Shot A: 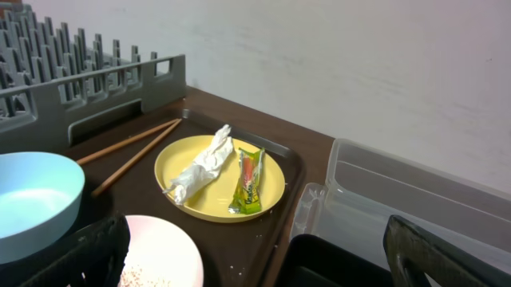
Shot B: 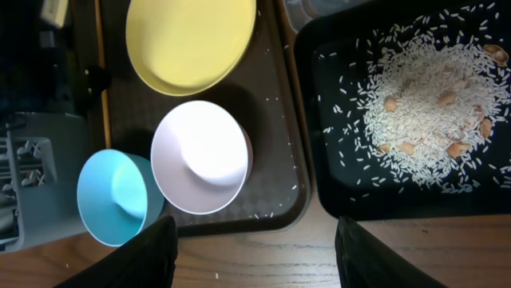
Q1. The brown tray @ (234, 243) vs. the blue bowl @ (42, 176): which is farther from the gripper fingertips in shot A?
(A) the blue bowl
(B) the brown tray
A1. (A)

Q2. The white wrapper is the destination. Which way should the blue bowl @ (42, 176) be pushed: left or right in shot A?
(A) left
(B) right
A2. (B)

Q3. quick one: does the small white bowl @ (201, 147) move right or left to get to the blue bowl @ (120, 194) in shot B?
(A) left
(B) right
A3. (A)

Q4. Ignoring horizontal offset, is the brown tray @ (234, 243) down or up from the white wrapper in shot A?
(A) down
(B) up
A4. (A)

